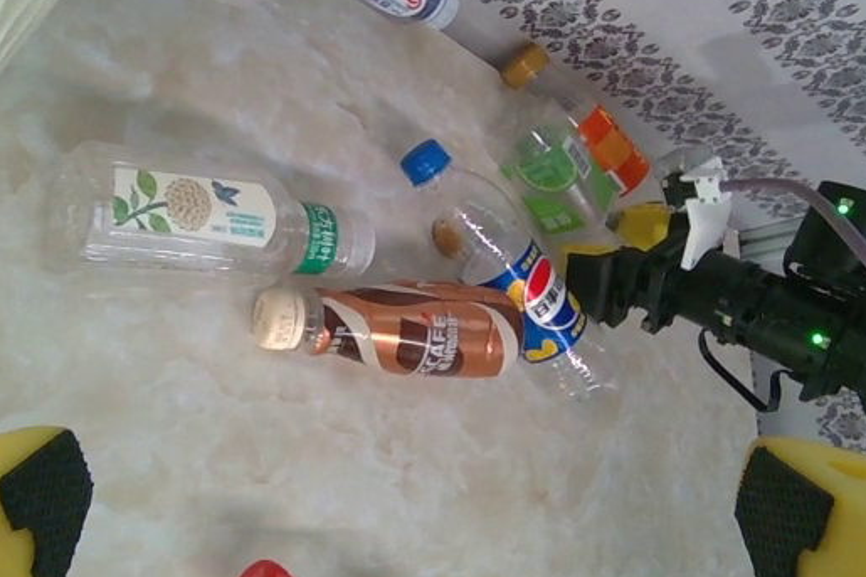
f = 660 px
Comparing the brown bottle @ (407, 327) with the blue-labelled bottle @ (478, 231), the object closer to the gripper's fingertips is the brown bottle.
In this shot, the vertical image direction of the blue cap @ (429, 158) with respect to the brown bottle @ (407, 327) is up.
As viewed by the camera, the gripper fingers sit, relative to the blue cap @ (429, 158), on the left.
